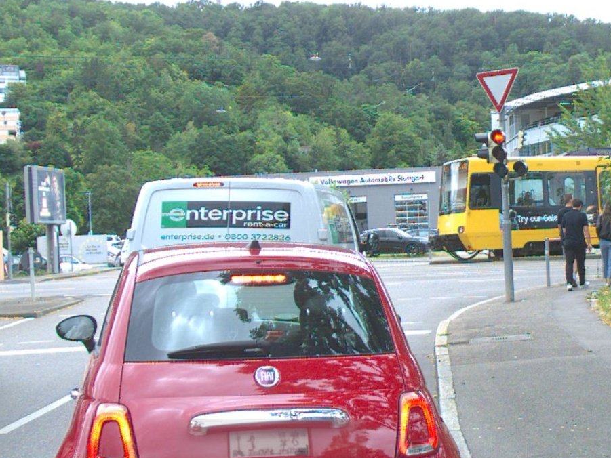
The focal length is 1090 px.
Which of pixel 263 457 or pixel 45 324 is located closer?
pixel 263 457

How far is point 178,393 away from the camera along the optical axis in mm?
4140

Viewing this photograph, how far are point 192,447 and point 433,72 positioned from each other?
37.5m

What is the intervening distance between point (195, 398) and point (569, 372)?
266 inches

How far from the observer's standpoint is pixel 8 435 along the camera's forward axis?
8870 millimetres

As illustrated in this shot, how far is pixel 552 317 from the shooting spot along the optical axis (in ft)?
50.4

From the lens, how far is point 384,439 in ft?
13.5

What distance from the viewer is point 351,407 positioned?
4.08 meters

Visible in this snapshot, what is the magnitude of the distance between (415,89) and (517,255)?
6.48 meters

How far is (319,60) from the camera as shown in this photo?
48.1 m

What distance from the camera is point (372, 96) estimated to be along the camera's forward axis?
3672 cm

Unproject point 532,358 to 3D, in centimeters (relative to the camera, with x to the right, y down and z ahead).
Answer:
(241, 132, 1144)

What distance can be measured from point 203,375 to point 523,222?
3362 cm

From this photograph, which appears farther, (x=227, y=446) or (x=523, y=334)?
(x=523, y=334)

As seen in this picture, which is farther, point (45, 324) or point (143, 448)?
point (45, 324)

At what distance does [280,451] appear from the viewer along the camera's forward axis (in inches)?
158

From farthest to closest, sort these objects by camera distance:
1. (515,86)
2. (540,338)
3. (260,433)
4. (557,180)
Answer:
(557,180) → (515,86) → (540,338) → (260,433)

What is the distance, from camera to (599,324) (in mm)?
14006

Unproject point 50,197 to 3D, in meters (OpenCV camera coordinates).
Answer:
(-13.31, -1.58, 59.65)

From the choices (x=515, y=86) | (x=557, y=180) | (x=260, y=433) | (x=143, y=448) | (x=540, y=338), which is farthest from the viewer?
(x=557, y=180)

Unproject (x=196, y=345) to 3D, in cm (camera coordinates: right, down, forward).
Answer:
(-40, 41, 413)

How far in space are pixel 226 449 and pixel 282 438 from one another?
21 centimetres

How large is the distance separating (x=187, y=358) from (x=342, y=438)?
65cm
